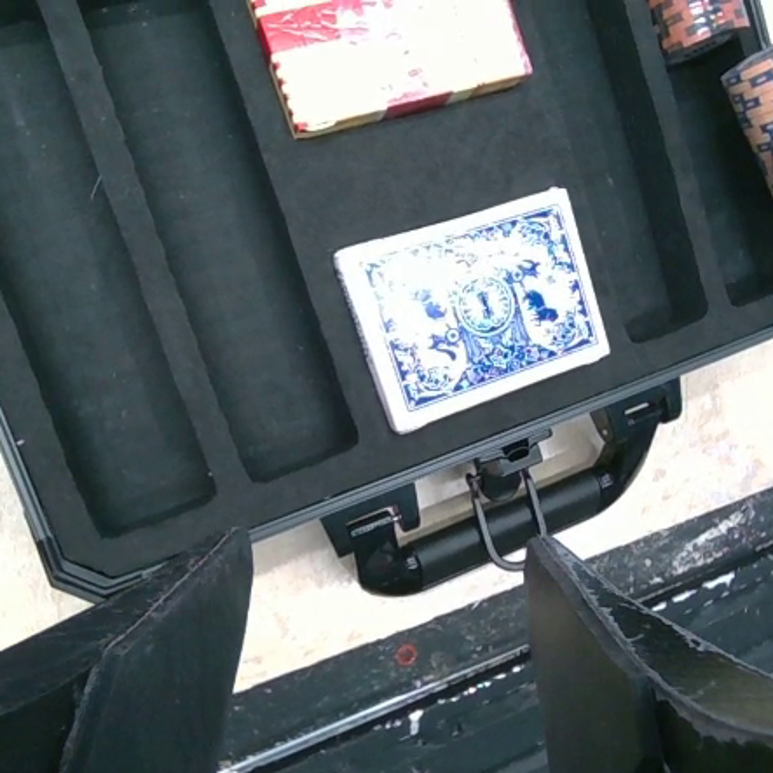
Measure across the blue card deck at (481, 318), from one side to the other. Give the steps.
Physical span ≈ 6.5 cm
Edge pixels: (449, 221), (506, 393)
Apparent span = √((506 - 449)² + (393 - 221)²) = 181 px
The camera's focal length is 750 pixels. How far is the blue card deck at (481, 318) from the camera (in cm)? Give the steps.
Distance = focal length · physical span / apparent span = 750 · 6.5 / 181 = 26.9 cm
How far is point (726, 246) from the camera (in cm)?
34.2
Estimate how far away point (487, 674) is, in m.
0.35
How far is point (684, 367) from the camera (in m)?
0.31
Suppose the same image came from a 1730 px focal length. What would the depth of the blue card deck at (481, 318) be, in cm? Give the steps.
Distance = focal length · physical span / apparent span = 1730 · 6.5 / 181 = 62.1 cm
